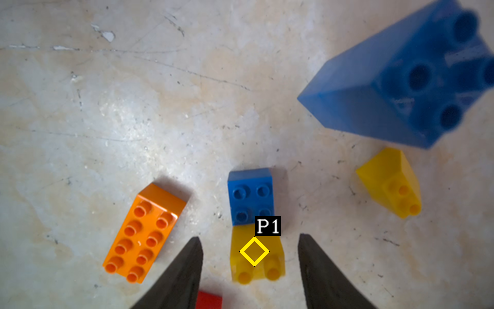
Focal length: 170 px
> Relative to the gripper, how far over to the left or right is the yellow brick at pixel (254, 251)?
0.3 cm right to line up with the yellow brick at pixel (254, 251).
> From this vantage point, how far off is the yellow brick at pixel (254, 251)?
Estimated at 10.3 cm.
